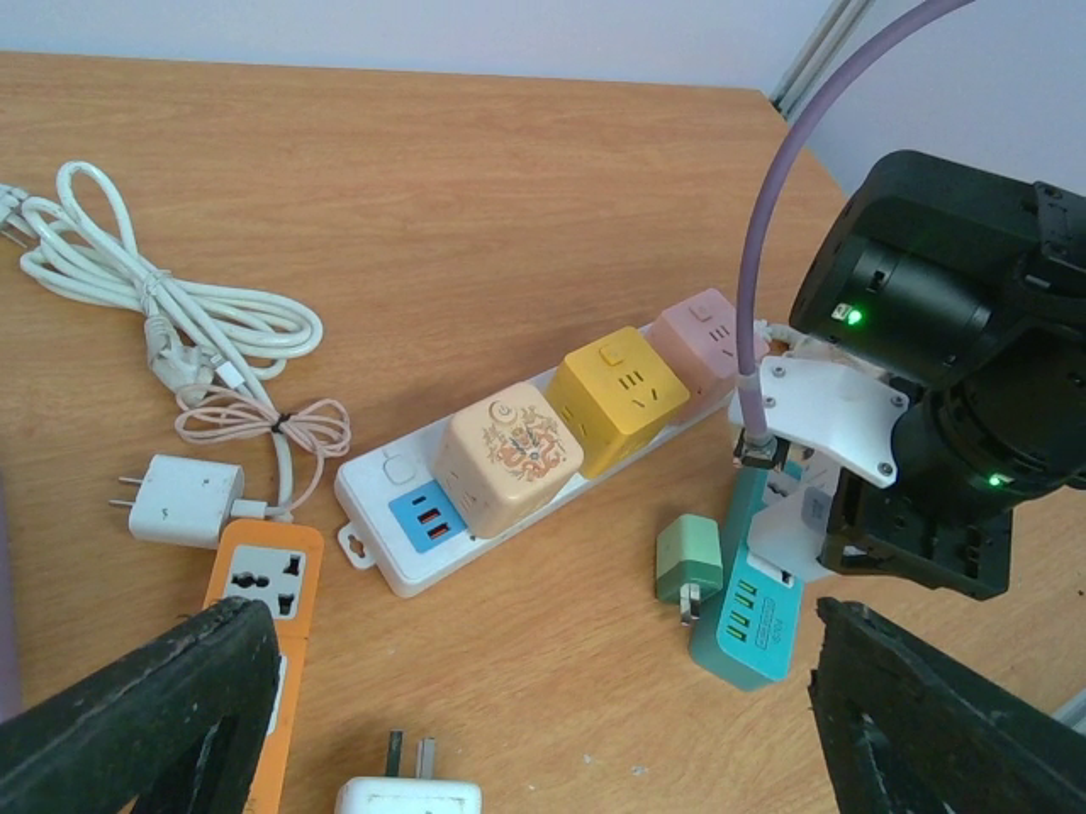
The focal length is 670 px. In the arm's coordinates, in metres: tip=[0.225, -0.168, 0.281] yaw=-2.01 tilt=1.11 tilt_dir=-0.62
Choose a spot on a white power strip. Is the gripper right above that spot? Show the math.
White power strip: at (382, 475)
Where the gripper would land: (360, 784)
Offset right in the image: about -0.010 m, after correcting for the viewing angle (in raw pixels, the point is right of the landing spot)
Offset up in the image: about 0.151 m
Image right, in the arm's axes = (cos(yaw), sin(yaw)) = (cos(-2.01), sin(-2.01)) = (-0.425, -0.905)
Image up, in the arm's axes = (-sin(yaw), cos(yaw)) = (0.905, -0.425)
Move = offset right * image right + offset up * image up = -0.010 * (-0.425, -0.905) + 0.151 * (0.905, -0.425) = (0.141, -0.055) m
New position = tip + move = (0.225, -0.168) + (0.141, -0.055) = (0.366, -0.223) m
Distance to move = sqrt(0.141^2 + (-0.055)^2) = 0.151 m
Lined up (within 0.02 m)? 0.151 >= 0.02, so no
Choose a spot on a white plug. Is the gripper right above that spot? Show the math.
White plug: at (187, 499)
Where the gripper would land: (360, 784)
Offset right in the image: about -0.102 m
Offset up in the image: about 0.121 m
Image right, in the arm's axes = (cos(yaw), sin(yaw)) = (cos(-2.01), sin(-2.01)) = (-0.425, -0.905)
Image up, in the arm's axes = (-sin(yaw), cos(yaw)) = (0.905, -0.425)
Move = offset right * image right + offset up * image up = -0.102 * (-0.425, -0.905) + 0.121 * (0.905, -0.425) = (0.153, 0.041) m
New position = tip + move = (0.225, -0.168) + (0.153, 0.041) = (0.378, -0.127) m
Distance to move = sqrt(0.153^2 + 0.041^2) = 0.158 m
Lined up (within 0.02 m)? 0.158 >= 0.02, so no
